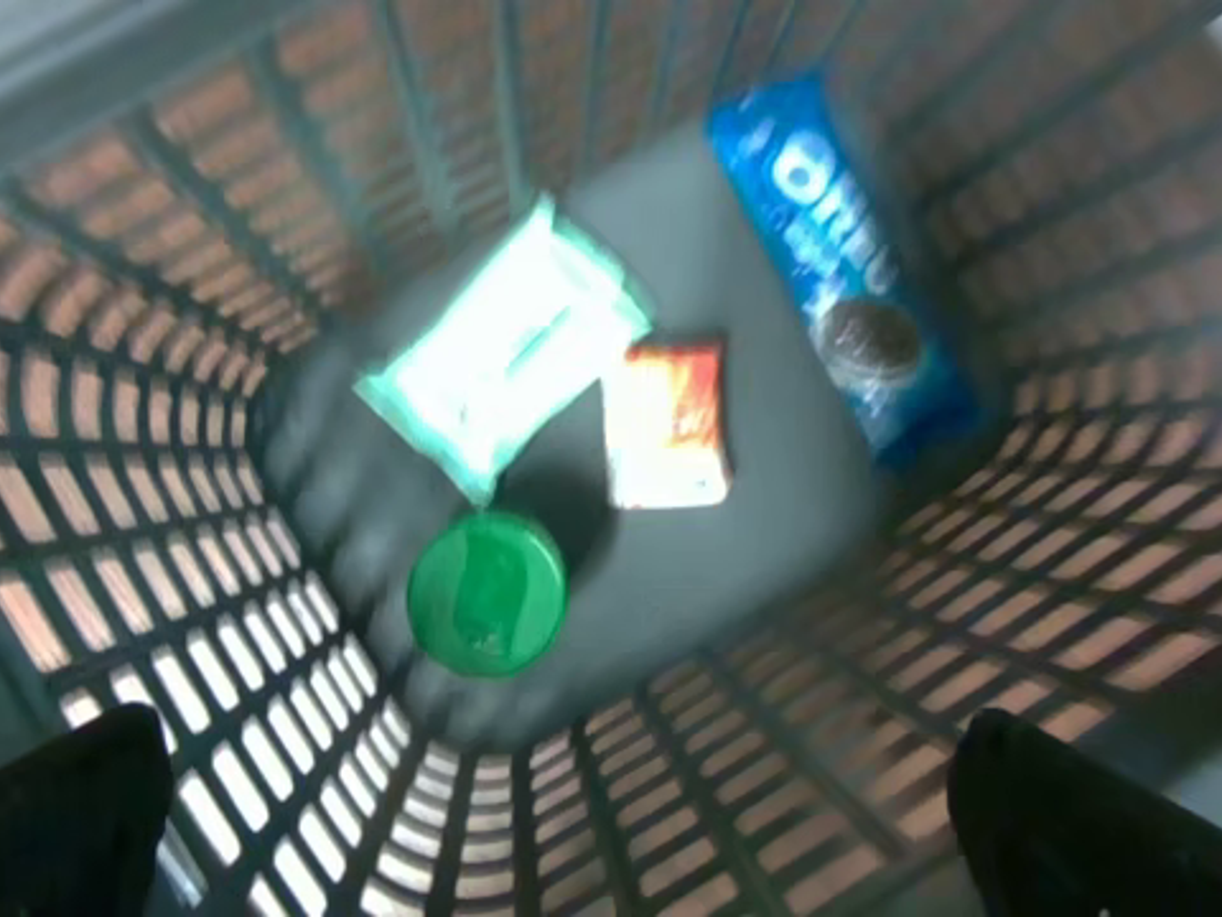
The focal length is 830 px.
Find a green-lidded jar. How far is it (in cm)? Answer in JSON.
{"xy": [490, 574], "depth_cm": 33.2}
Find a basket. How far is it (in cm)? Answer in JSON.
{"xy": [100, 199], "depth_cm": 22.2}
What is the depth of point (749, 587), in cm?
41.9
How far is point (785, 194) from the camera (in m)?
0.412
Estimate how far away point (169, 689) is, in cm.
24.5
